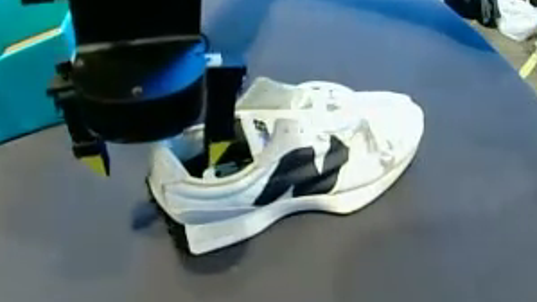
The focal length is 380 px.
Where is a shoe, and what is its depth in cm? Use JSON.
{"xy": [318, 148], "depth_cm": 32.4}
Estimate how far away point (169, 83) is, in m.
0.167
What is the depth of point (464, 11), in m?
1.893
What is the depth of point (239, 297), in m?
0.331
